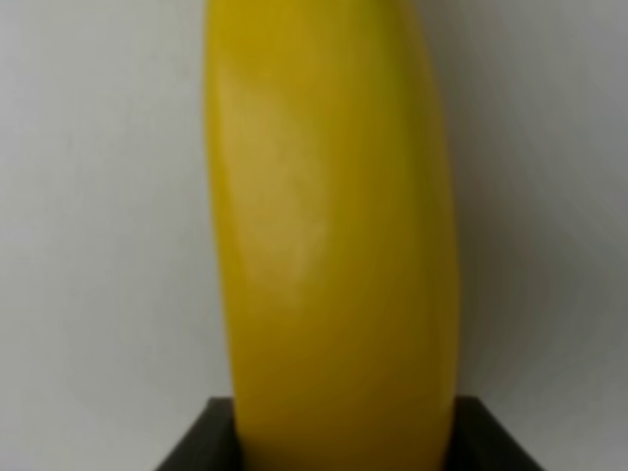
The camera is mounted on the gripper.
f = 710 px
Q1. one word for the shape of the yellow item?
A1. elongated

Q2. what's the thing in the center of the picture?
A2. looks like a banana

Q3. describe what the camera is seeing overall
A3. A blurry close-up of a long yellow object that looks like a banana, against a plain light grey background. Dark gripper fingertips show on either side of it at the bottom edge.

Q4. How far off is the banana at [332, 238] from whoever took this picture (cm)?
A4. Roughly 8.7 centimetres.

